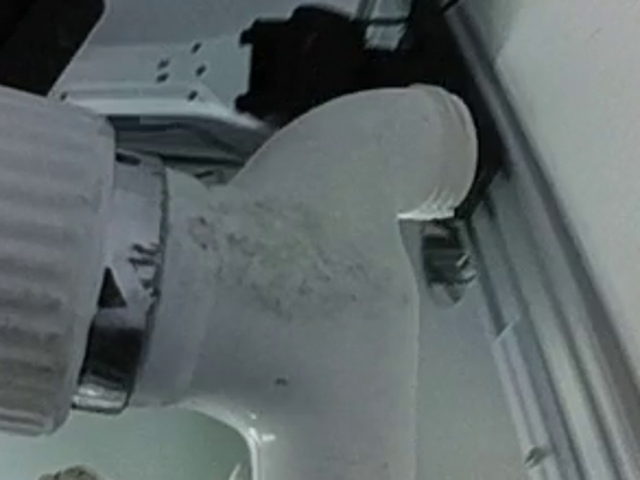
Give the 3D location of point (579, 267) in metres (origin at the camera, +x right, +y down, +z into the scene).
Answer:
(0.146, 0.017, 0.409)

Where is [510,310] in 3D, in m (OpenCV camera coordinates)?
(0.120, 0.046, 0.468)

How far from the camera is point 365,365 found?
77 millimetres

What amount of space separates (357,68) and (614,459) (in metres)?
0.290

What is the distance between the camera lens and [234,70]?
49.8cm

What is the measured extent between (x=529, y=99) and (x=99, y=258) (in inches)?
17.60

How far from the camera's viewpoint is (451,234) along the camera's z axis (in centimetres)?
55.1

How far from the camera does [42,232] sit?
63 mm

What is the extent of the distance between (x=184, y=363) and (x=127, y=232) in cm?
1.4

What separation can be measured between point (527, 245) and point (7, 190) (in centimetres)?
41.7

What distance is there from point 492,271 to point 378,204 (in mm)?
414

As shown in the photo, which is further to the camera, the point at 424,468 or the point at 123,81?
the point at 424,468

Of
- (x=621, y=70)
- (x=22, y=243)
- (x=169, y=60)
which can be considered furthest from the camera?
(x=169, y=60)

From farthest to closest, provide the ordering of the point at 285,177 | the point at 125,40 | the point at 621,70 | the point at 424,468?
the point at 125,40, the point at 424,468, the point at 621,70, the point at 285,177

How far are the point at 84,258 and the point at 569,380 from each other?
1.245ft

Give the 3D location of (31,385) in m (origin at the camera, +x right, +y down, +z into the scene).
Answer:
(-0.027, 0.014, 0.066)

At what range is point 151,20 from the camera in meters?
0.695

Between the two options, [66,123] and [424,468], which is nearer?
[66,123]

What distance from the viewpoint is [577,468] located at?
1.261 ft

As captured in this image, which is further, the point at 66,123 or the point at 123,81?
the point at 123,81

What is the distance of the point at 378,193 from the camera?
9.5 centimetres

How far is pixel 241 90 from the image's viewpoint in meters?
0.495

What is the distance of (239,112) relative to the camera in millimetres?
495
